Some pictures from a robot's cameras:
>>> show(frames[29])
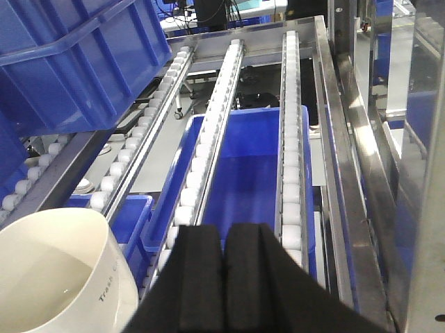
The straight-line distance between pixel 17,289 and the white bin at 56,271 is 43 mm.
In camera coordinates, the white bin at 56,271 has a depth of 401 mm.
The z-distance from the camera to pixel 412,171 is 212 mm.
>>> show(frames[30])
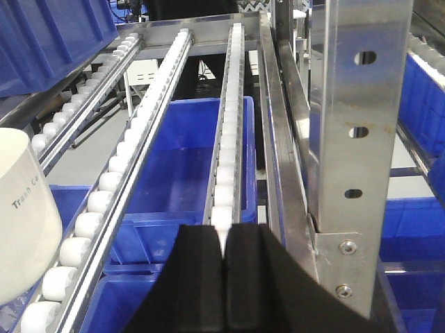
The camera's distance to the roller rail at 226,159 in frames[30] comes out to 439 mm.
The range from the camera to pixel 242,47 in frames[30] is 830 mm.
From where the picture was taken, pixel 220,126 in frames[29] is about 654 mm away.
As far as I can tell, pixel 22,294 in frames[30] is 284 mm from the camera.
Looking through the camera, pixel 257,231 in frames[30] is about 107 mm away.
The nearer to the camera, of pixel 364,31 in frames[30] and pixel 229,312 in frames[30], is pixel 229,312 in frames[30].
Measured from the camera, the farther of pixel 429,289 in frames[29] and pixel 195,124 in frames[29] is pixel 195,124 in frames[29].
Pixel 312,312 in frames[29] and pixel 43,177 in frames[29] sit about 589 mm from each other.
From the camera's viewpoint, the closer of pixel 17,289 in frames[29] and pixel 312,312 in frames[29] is pixel 312,312 in frames[29].
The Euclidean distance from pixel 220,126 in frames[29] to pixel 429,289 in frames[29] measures 471 mm.
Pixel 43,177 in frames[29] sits 568 mm from the camera.
